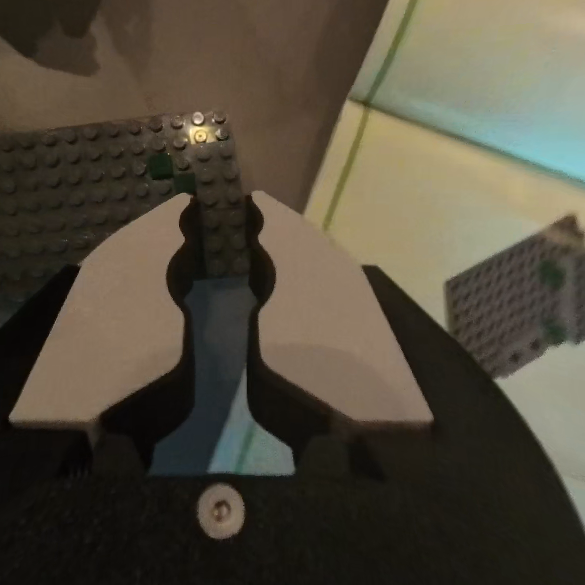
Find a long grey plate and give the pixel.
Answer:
[224, 238]

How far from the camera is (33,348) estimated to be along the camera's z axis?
0.229 feet

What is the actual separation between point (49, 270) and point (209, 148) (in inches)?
2.95

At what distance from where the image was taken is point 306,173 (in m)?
0.153

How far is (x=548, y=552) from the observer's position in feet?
0.203

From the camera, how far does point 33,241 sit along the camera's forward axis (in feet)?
0.442

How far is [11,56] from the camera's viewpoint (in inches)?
5.04

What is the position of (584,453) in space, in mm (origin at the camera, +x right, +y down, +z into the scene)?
(97, 52, 176)

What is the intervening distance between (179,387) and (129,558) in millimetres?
27

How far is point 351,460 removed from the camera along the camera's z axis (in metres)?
0.072

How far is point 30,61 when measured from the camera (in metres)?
0.130

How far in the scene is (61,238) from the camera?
135 mm

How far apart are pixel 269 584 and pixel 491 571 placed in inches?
0.96

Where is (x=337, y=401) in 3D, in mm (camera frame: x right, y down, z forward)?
(6, 16, 72)
